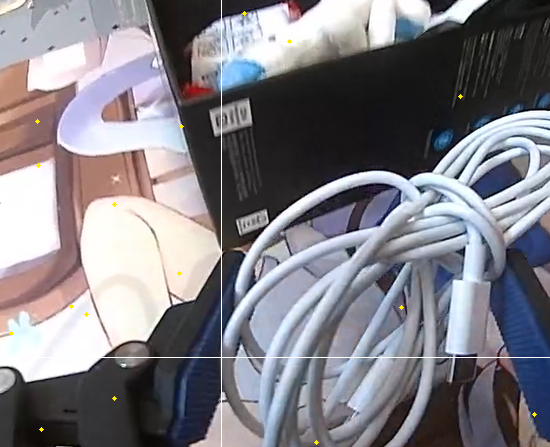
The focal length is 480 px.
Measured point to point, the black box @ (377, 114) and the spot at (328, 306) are 3.8 inches apart.
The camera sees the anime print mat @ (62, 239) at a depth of 8.0 inches.
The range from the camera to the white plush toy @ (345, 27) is 6.8 inches.
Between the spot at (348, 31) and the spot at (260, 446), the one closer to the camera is the spot at (260, 446).
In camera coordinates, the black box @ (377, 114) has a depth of 6.5 inches.
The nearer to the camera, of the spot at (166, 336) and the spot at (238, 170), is the spot at (166, 336).
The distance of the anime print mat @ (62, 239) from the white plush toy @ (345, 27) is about 6.0 inches.
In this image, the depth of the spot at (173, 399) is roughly 3.1 inches.
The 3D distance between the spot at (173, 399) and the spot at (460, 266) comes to 2.7 inches.
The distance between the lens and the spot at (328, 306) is 3.6 inches.
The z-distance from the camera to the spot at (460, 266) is 4.2 inches.
